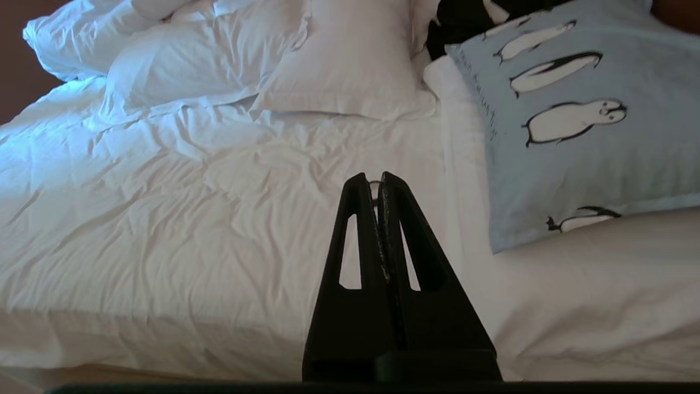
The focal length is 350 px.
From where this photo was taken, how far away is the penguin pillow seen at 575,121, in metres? 0.45 metres.
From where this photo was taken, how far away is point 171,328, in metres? 0.62 metres.
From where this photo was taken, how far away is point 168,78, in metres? 1.08 metres.
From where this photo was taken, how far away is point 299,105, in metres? 0.93 metres.
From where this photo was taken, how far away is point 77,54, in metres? 1.30 metres.
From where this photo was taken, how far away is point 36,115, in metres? 1.27 metres.
